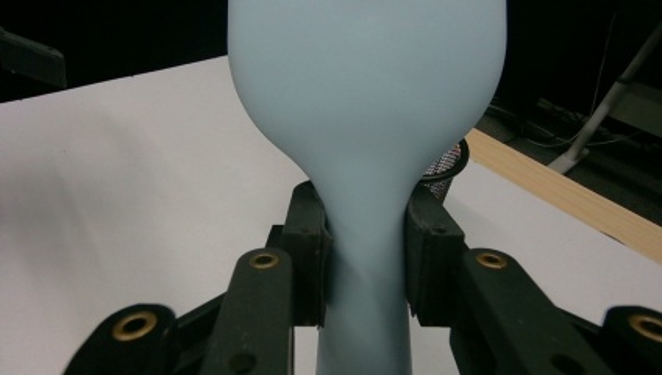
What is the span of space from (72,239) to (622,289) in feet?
1.444

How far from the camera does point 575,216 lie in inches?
14.18

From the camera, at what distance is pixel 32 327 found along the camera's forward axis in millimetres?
218

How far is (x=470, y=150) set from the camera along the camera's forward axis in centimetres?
43.4

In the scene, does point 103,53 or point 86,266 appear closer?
point 86,266

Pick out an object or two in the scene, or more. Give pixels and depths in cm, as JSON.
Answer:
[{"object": "light blue hairbrush", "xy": [367, 94], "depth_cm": 7.6}]

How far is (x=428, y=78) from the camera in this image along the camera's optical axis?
0.076 meters

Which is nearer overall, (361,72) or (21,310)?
(361,72)

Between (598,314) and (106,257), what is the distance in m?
0.375

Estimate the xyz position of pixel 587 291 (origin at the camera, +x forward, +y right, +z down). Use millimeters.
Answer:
(266, 204, 83)

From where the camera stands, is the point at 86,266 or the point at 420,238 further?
the point at 86,266

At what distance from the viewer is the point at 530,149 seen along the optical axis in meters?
1.531

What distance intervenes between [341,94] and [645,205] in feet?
5.754

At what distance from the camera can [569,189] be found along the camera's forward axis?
0.393 metres

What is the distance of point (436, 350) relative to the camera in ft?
0.738

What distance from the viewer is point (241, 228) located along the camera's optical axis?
0.289 m

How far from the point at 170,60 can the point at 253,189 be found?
0.662 metres

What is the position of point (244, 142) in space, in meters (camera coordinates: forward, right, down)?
(0.378, -0.096, -0.049)
